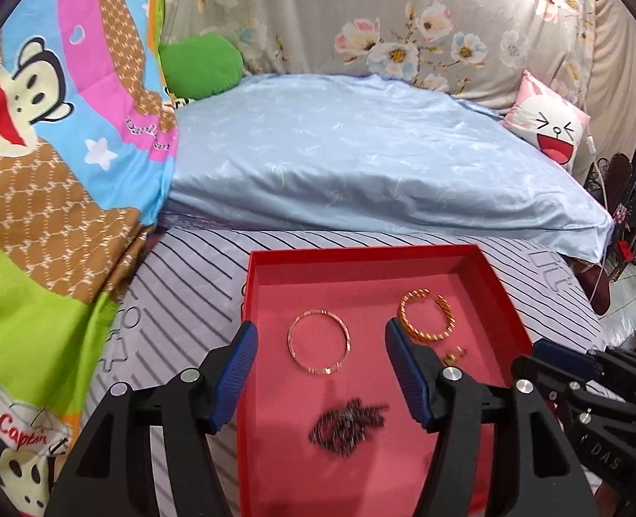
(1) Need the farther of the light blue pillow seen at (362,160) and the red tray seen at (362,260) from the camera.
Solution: the light blue pillow
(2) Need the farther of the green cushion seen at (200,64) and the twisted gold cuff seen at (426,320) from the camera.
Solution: the green cushion
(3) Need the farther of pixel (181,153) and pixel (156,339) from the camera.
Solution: pixel (181,153)
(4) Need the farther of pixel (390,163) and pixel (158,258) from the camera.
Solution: pixel (390,163)
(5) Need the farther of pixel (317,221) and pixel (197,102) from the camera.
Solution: pixel (197,102)
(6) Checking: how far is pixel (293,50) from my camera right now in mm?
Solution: Roughly 778 millimetres from the viewpoint.
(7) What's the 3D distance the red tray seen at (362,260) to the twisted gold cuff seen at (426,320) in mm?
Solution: Best guess: 89 millimetres.
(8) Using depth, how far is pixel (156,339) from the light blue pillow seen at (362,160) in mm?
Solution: About 371 millimetres apart.
